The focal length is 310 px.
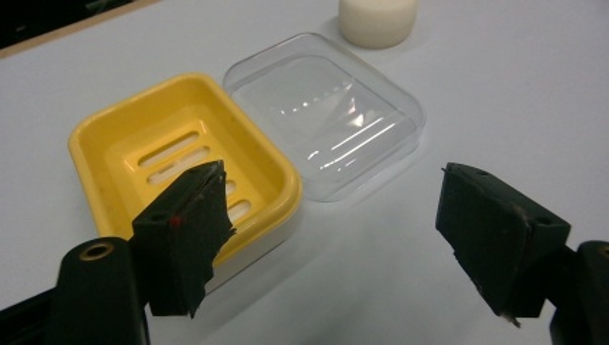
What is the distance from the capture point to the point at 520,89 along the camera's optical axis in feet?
0.742

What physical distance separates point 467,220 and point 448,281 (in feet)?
0.273

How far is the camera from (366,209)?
17.8cm

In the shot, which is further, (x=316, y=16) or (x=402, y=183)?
(x=316, y=16)

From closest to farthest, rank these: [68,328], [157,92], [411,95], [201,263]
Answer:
1. [68,328]
2. [201,263]
3. [157,92]
4. [411,95]

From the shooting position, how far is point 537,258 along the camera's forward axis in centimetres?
6.7

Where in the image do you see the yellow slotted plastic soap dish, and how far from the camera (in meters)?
(114, 135), 0.199 meters

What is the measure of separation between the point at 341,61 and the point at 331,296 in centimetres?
18.9

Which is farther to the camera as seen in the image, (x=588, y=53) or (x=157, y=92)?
(x=588, y=53)

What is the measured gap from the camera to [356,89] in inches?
9.35

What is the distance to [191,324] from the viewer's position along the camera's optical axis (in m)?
0.151

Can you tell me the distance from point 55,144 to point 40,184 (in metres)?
0.037

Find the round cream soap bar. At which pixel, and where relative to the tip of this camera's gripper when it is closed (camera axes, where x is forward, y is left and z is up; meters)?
(377, 17), offset (0.132, -0.048, 0.130)

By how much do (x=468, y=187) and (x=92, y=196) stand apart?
166mm

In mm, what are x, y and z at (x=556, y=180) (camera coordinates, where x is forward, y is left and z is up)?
(180, -147, -4)

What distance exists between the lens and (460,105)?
8.70 inches

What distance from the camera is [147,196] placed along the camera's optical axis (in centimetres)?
18.7

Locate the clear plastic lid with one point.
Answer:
(374, 108)

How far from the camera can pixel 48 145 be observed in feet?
0.754

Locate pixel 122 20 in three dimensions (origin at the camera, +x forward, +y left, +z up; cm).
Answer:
(33.4, 19.6, 16.4)
